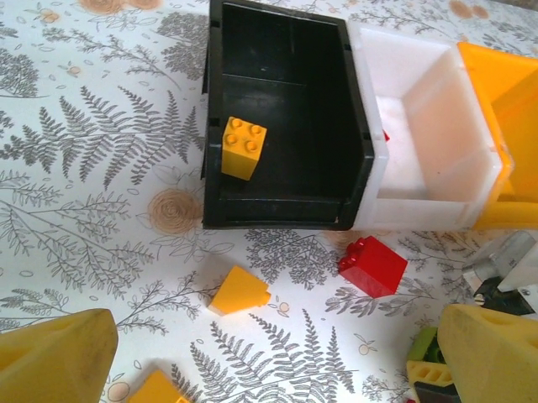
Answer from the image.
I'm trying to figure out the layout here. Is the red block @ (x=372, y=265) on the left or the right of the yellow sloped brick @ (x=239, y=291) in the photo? Right
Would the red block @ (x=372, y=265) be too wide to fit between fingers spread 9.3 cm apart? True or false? False
